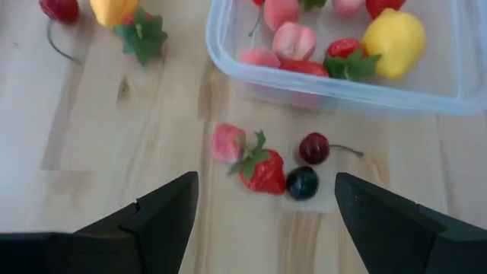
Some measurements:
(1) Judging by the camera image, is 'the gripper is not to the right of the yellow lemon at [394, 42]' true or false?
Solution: true
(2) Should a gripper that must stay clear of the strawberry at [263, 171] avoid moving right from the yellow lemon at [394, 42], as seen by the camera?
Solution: no
